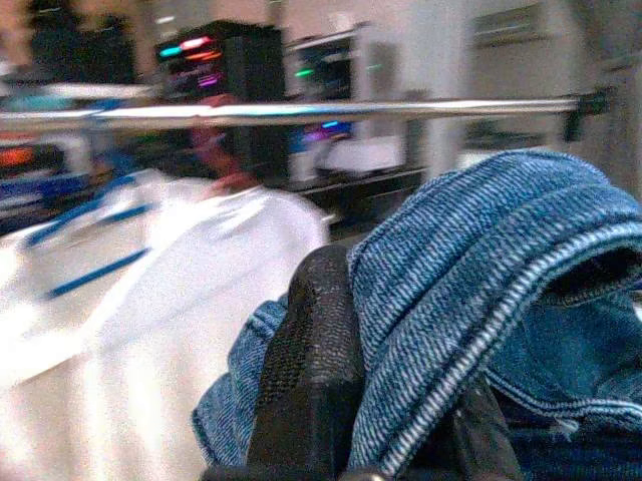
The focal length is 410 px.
Operator: For pixel <149, 239> and pixel <432, 193>, which is farther from the camera? Tell me briefly.
Robot: Pixel <149, 239>, it's more distant.
Operator: Quick sanity check: pixel <454, 188> more than 3.5 centimeters out from the camera? Return a boolean.
Robot: True
Operator: Measure pixel <432, 193> to pixel <454, 188>, straight line. Tell me briefly.
Robot: Best guess: 0.4 centimeters.
Operator: Camera-to-pixel <301, 345> range? Tell me briefly.
Robot: The camera is 6.3 centimeters from pixel <301, 345>.
Operator: distance camera pixel <233, 259>
Tell me briefly.
Robot: Around 44.0 centimeters.
Operator: What's the camera's distance to pixel <117, 437>? Tell me briefly.
Robot: Close to 34.5 centimeters.
